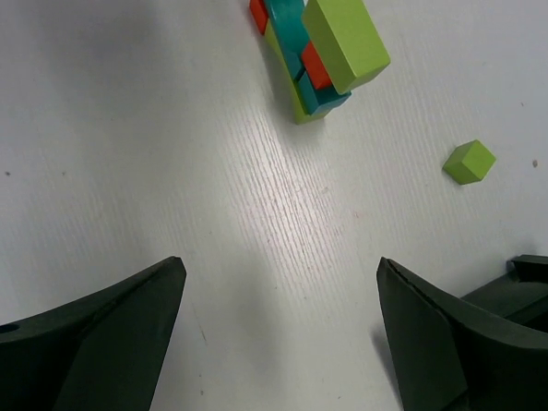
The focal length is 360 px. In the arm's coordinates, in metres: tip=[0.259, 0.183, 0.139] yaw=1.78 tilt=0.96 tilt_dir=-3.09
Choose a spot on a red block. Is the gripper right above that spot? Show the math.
Red block: at (315, 66)
Spot straight below the gripper: (250, 257)
Error right in the picture ~ 0.033 m
Error up in the picture ~ 0.120 m
Picture right, in the arm's axes = (cos(yaw), sin(yaw)) = (cos(1.78), sin(1.78)) = (-0.208, 0.978)
Picture up, in the arm's axes = (-sin(yaw), cos(yaw)) = (-0.978, -0.208)
Move = error right * picture right + error up * picture up = 0.033 * (-0.208, 0.978) + 0.120 * (-0.978, -0.208) = (-0.124, 0.007) m
Goal = tip + move = (0.259, 0.183) + (-0.124, 0.007) = (0.135, 0.190) m
Length of the move = sqrt((-0.124)**2 + 0.007**2) = 0.124 m
Lined up (within 0.02 m)? 0.124 >= 0.02, so no
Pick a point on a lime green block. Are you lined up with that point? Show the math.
Lime green block: at (347, 42)
Spot straight below the gripper: (250, 257)
Error right in the picture ~ 0.040 m
Error up in the picture ~ 0.115 m
Picture right, in the arm's axes = (cos(yaw), sin(yaw)) = (cos(1.78), sin(1.78)) = (-0.208, 0.978)
Picture up, in the arm's axes = (-sin(yaw), cos(yaw)) = (-0.978, -0.208)
Move = error right * picture right + error up * picture up = 0.040 * (-0.208, 0.978) + 0.115 * (-0.978, -0.208) = (-0.121, 0.015) m
Goal = tip + move = (0.259, 0.183) + (-0.121, 0.015) = (0.138, 0.198) m
Length of the move = sqrt((-0.121)**2 + 0.015**2) = 0.122 m
Lined up (within 0.02 m)? 0.122 >= 0.02, so no
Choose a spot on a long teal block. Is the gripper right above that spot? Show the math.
Long teal block: at (318, 101)
Spot straight below the gripper: (250, 257)
Error right in the picture ~ 0.039 m
Error up in the picture ~ 0.104 m
Picture right, in the arm's axes = (cos(yaw), sin(yaw)) = (cos(1.78), sin(1.78)) = (-0.208, 0.978)
Picture up, in the arm's axes = (-sin(yaw), cos(yaw)) = (-0.978, -0.208)
Move = error right * picture right + error up * picture up = 0.039 * (-0.208, 0.978) + 0.104 * (-0.978, -0.208) = (-0.110, 0.017) m
Goal = tip + move = (0.259, 0.183) + (-0.110, 0.017) = (0.149, 0.200) m
Length of the move = sqrt((-0.110)**2 + 0.017**2) = 0.111 m
Lined up (within 0.02 m)? 0.111 >= 0.02, so no
